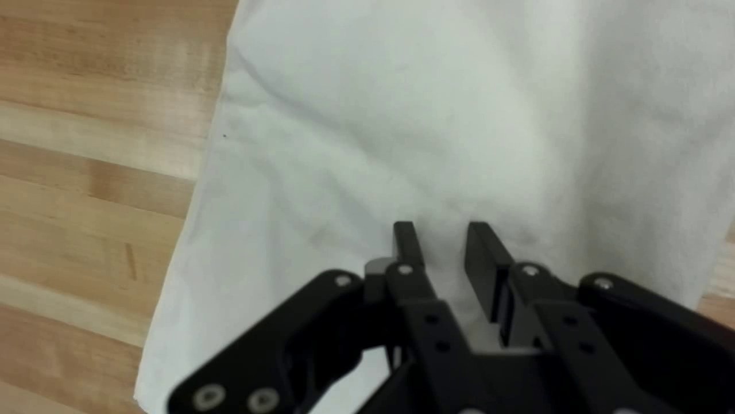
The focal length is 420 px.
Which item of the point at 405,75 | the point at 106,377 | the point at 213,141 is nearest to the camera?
the point at 405,75

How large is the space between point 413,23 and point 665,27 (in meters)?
0.097

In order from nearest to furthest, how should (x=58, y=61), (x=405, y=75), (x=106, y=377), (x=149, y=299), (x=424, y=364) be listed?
(x=424, y=364)
(x=405, y=75)
(x=58, y=61)
(x=149, y=299)
(x=106, y=377)

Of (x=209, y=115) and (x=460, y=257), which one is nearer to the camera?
(x=460, y=257)

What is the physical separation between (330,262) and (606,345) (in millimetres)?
152

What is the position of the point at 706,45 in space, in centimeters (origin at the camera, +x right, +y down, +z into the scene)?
(12.7, -6.1, 15.9)

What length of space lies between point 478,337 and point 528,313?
10.2cm

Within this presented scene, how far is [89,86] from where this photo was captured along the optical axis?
25.5cm

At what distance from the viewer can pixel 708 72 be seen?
0.159 m

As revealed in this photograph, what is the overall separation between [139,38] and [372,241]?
175 millimetres

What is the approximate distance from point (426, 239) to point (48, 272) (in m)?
0.282

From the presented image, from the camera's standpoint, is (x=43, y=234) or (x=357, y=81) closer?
(x=357, y=81)

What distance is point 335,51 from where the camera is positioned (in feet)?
0.629

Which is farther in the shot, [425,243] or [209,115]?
[209,115]

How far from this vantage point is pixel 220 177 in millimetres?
234

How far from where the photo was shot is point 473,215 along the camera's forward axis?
0.194 metres

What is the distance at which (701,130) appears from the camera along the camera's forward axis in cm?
16.2

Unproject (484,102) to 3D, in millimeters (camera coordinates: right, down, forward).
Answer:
(50, -45, 181)

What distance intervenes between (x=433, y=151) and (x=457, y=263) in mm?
55

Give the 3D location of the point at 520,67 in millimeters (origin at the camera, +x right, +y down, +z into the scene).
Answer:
(63, -58, 175)

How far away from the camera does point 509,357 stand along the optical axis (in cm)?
9.3

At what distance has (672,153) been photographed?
16.7cm

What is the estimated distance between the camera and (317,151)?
0.210 metres
